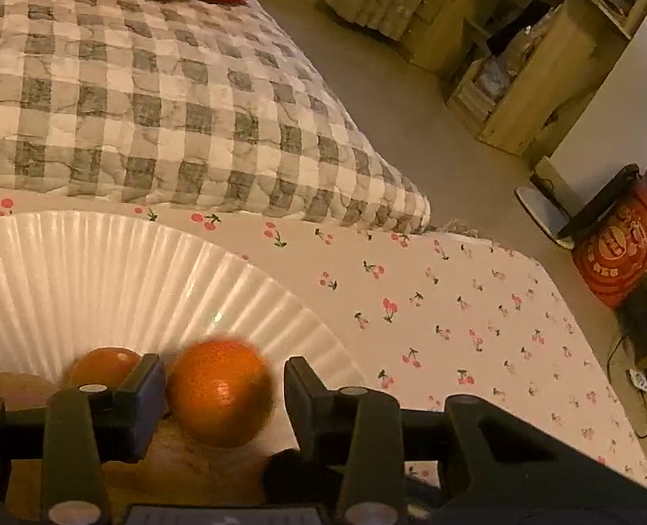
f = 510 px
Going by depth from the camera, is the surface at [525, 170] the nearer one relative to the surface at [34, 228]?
no
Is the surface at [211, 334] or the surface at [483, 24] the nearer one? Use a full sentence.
Comparing the surface at [211, 334] and the surface at [483, 24], the smaller distance from the camera belongs to the surface at [211, 334].
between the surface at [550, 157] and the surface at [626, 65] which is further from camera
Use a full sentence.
When the surface at [550, 157] and the surface at [626, 65] are compared by camera distance, the farther is the surface at [550, 157].
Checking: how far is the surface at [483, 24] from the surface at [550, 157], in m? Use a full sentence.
The distance separating the surface at [483, 24] and the surface at [550, 157] is roughly 0.70 m.
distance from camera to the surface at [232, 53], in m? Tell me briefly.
The depth of the surface at [232, 53] is 0.30 m.
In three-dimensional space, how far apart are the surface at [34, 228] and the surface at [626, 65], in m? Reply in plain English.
Straight-line distance, the surface at [34, 228] to the surface at [626, 65]: 1.96 m.
